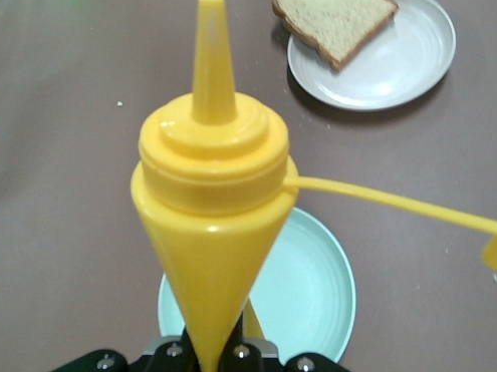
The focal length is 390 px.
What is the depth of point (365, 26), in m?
0.49
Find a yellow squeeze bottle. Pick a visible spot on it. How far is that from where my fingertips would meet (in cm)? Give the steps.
Where the fingertips would meet: at (219, 323), depth ≈ 16.4 cm
Yellow squeeze bottle: at (213, 200), depth ≈ 9.4 cm
Ahead = object depth - fingertip depth = 9.4 - 16.4 = -7.0 cm
Right of the fingertips ≈ 0.3 cm
Down from the fingertips ≈ -5.5 cm
Straight-line distance = √(ahead² + right² + down²) = √((-7.0)² + 0.3² + (-5.5)²) = 8.9 cm
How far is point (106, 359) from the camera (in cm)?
11.1
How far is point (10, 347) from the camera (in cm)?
44.8
